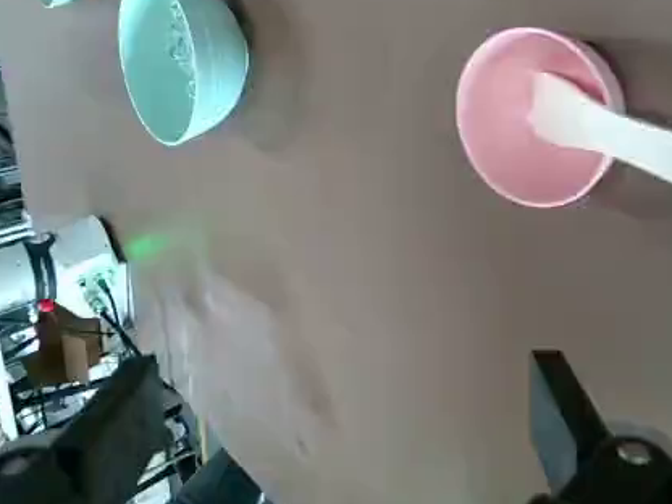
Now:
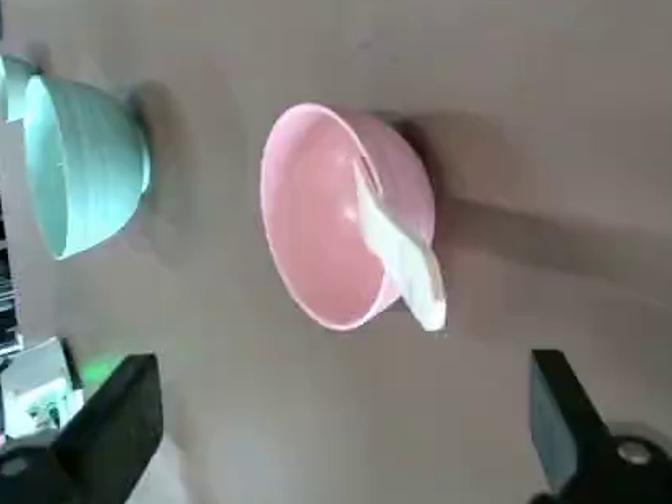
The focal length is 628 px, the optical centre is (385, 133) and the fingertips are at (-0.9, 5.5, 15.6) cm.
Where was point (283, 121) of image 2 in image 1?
[498, 38]
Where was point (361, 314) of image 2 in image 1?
[566, 195]
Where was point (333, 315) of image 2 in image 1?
[533, 196]
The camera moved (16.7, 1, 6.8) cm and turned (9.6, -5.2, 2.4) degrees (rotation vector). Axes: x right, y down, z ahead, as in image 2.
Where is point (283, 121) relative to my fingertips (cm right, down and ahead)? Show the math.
In image 1: (498, 38)
Lens distortion: small
With the camera's turn undone = (498, 38) rotated by (-9.6, 5.2, -2.4) degrees = (554, 137)
Shift in x = 554 − 283 = 271 px
Pixels from centre = 554 − 385 = 169 px
Depth = (focal length × move right − pixels from centre × move ahead) ÷ shift = (628 × 16.7 − 169 × 6.8) ÷ 271 = (10487.6 − 1149.2) ÷ 271 = 9338.4 ÷ 271 = 34.5 cm
Right of the camera = (x − centre x) × depth ÷ focal length = (283 − 385) × 34.5 ÷ 628 = -5.6 cm
Down from the camera = (y − centre y) × depth ÷ focal length = (121 − 133) × 34.5 ÷ 628 = -0.7 cm
From the fingertips = (right, down, depth) − fingertips = (-5.6, -0.7, 34.5) − (-0.9, 5.5, 15.6) = (-4.7, -6.2, 18.9) cm
Between the fingers? no
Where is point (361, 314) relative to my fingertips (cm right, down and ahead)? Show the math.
In image 1: (566, 195)
Lens distortion: small
With the camera's turn undone = (566, 195) rotated by (-9.6, 5.2, -2.4) degrees = (641, 298)
Shift in x = 641 − 361 = 280 px
Pixels from centre = 641 − 385 = 256 px
Depth = (focal length × move right − pixels from centre × move ahead) ÷ shift = (628 × 16.7 − 256 × 6.8) ÷ 280 = (10487.6 − 1740.8) ÷ 280 = 8746.8 ÷ 280 = 31.2 cm
Right of the camera = (x − centre x) × depth ÷ focal length = (361 − 385) × 31.2 ÷ 628 = -1.2 cm
Down from the camera = (y − centre y) × depth ÷ focal length = (314 − 133) × 31.2 ÷ 628 = 9.0 cm
From the fingertips = (right, down, depth) − fingertips = (-1.2, 9.0, 31.2) − (-0.9, 5.5, 15.6) = (-0.3, 3.5, 15.6) cm
Between the fingers? no
